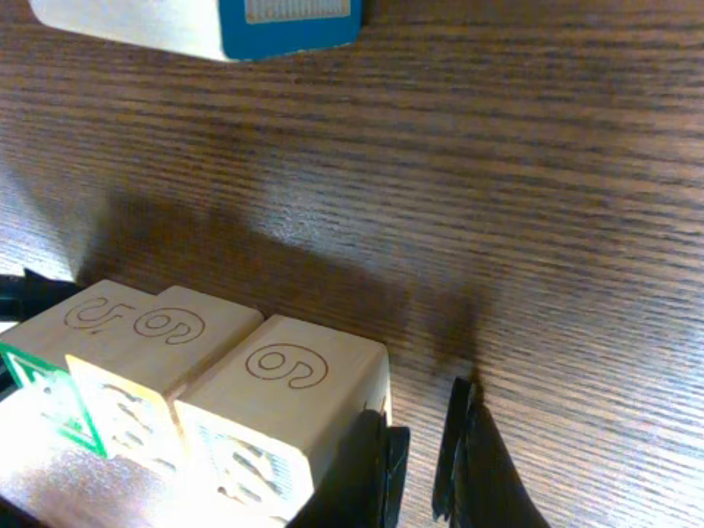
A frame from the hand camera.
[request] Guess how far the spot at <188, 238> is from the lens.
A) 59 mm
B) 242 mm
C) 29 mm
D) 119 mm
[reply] D
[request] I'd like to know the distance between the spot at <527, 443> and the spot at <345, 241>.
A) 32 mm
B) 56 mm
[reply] B
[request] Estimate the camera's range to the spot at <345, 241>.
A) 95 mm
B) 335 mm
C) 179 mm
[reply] A
